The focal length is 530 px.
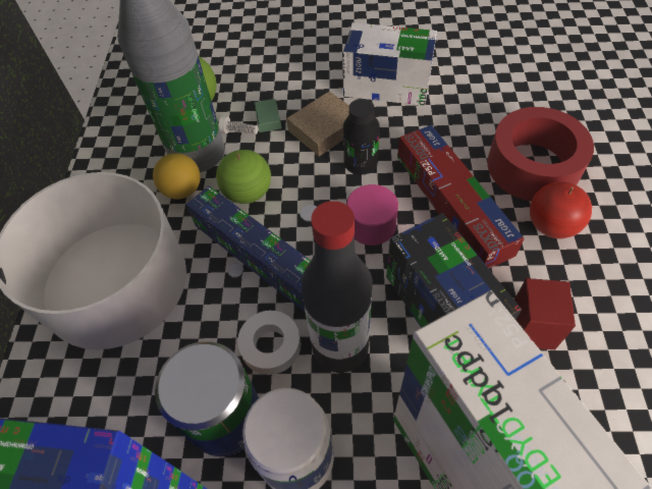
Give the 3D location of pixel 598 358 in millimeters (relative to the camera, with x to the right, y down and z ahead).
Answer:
(278, 116, 542)

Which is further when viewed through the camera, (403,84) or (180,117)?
(403,84)

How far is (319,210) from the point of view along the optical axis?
14.66 inches

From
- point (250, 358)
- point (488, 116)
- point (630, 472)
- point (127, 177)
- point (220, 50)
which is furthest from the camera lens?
point (220, 50)

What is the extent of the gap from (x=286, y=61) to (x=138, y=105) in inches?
9.08

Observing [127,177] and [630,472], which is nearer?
[630,472]

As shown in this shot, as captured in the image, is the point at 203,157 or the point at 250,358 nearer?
the point at 250,358

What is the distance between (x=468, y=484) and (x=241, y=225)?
35.0 cm

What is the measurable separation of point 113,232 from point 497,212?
456 millimetres

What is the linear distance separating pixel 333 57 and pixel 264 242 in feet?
1.233

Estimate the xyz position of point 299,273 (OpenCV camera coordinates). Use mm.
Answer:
(-28, 31, 559)

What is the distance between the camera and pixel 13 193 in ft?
3.064

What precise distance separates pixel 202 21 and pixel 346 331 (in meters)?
0.648

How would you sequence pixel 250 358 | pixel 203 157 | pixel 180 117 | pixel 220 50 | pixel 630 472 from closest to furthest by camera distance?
1. pixel 630 472
2. pixel 250 358
3. pixel 180 117
4. pixel 203 157
5. pixel 220 50

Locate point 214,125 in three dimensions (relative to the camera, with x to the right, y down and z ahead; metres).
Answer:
(-0.140, -0.149, 0.669)

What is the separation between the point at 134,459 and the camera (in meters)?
0.247

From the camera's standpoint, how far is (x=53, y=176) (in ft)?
3.486

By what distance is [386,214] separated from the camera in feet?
1.964

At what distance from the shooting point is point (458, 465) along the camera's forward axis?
0.376m

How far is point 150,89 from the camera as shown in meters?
0.585

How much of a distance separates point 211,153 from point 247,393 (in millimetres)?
352

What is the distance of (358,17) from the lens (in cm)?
86.5

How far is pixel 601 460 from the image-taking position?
0.954 ft
